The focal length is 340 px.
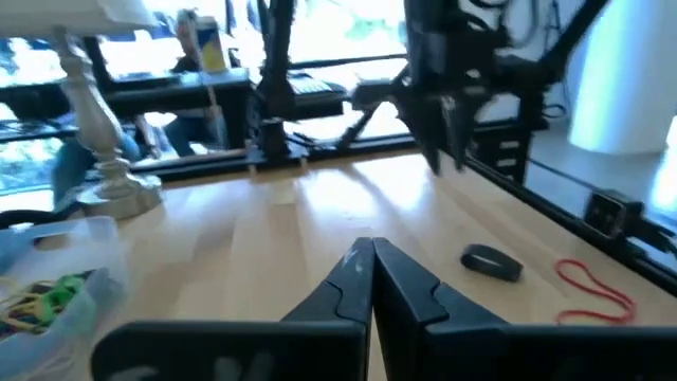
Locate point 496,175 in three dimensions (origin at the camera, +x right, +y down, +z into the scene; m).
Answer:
(0.261, -0.033, 0.575)

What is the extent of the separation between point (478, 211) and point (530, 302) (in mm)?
184

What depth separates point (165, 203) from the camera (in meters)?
0.597

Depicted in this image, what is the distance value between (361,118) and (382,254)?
0.675 meters

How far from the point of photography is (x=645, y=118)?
6.536 feet

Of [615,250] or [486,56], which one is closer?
[486,56]

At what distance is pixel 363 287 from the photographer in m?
0.072

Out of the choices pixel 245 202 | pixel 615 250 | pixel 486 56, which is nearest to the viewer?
pixel 486 56

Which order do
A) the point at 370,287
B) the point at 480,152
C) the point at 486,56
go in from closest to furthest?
1. the point at 370,287
2. the point at 486,56
3. the point at 480,152

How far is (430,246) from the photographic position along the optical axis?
41.5 cm

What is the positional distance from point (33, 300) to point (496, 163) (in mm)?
843

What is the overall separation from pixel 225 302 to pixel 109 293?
0.128 metres

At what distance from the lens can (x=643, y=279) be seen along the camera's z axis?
33.1cm

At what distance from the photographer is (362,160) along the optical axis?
718 mm

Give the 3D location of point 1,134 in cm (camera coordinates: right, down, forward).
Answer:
(-161.5, -28.4, 161.4)

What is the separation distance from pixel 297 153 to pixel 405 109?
425mm

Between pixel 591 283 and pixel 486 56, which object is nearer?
pixel 486 56

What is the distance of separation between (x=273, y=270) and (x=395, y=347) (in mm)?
335

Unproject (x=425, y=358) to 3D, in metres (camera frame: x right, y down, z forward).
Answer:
(0.015, 0.029, 0.061)

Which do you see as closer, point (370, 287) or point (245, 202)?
point (370, 287)

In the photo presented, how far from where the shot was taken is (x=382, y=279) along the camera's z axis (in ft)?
0.248

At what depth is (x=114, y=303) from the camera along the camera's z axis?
0.364 meters

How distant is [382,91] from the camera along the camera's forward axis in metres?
0.321
